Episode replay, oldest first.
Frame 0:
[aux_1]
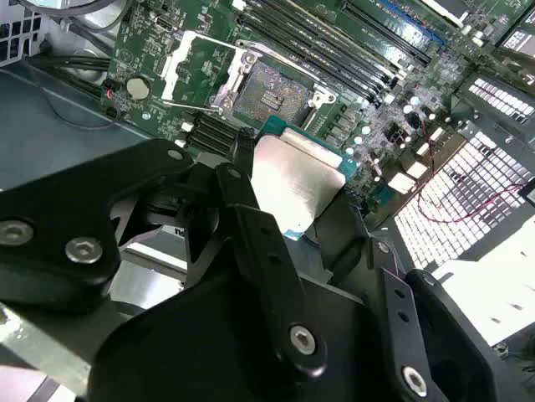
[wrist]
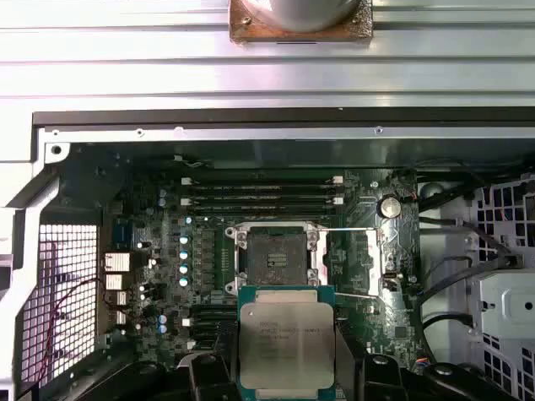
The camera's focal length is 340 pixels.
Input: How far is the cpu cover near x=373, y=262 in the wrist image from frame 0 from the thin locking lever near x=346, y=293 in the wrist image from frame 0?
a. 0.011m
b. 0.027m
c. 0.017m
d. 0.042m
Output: d.
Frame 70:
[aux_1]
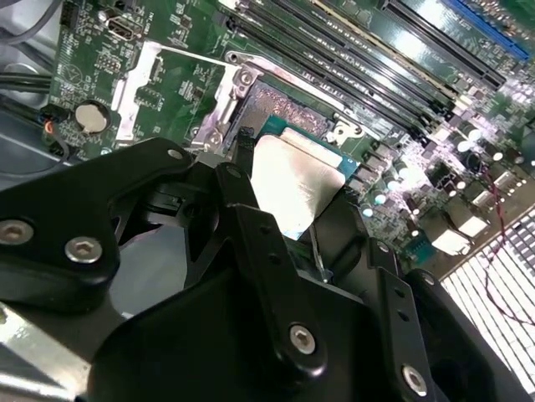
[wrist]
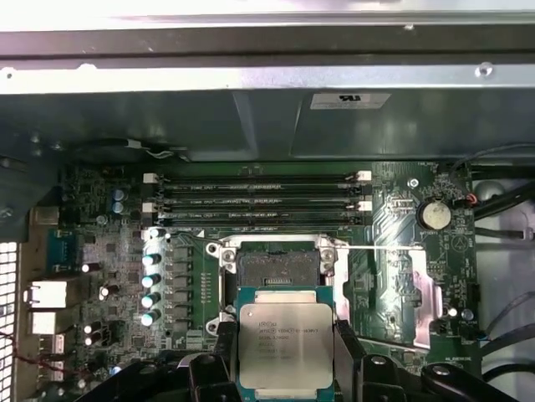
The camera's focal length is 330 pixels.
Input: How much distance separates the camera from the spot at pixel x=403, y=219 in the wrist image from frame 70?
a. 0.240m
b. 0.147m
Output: a.
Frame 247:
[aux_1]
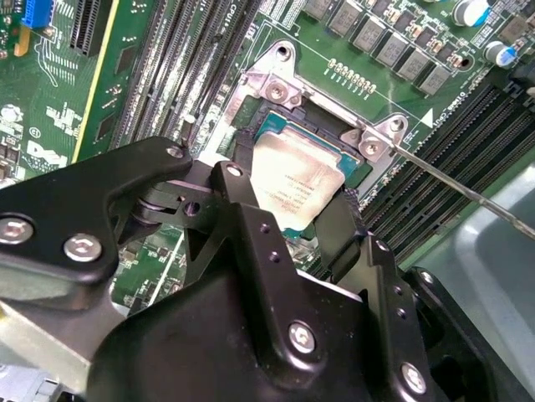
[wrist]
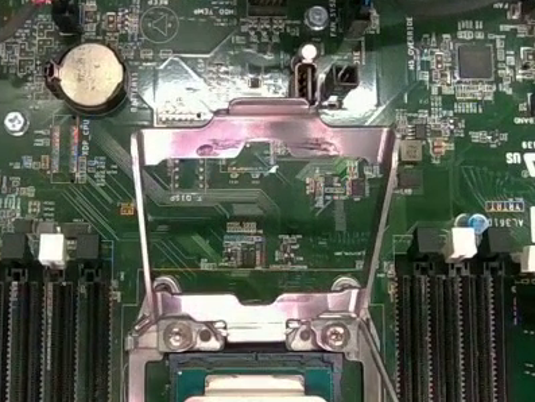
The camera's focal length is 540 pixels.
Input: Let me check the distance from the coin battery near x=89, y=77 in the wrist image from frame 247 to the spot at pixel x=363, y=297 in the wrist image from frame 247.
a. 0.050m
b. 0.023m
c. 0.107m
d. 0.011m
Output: c.
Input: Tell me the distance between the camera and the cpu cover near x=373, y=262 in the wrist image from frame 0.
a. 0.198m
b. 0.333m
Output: b.
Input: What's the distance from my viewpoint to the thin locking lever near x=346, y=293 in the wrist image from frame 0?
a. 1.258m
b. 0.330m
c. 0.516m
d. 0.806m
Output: b.
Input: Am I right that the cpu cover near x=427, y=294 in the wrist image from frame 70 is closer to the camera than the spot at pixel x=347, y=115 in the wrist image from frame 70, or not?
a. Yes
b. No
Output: b.
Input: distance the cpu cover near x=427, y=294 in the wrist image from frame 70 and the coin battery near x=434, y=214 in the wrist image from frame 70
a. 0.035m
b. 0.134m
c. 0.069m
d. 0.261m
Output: c.
